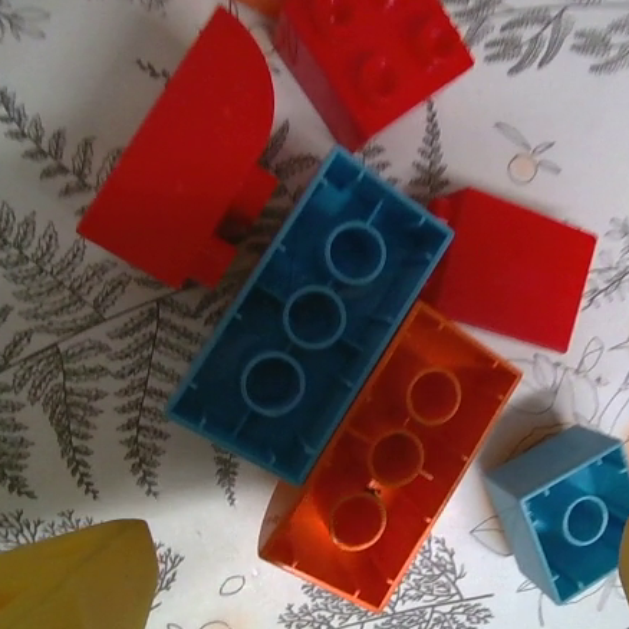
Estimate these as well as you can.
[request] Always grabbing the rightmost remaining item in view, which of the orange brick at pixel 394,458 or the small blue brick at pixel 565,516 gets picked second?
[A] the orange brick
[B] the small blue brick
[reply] [A] the orange brick
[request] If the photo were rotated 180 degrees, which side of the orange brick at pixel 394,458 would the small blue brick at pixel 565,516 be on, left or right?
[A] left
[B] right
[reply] [A] left
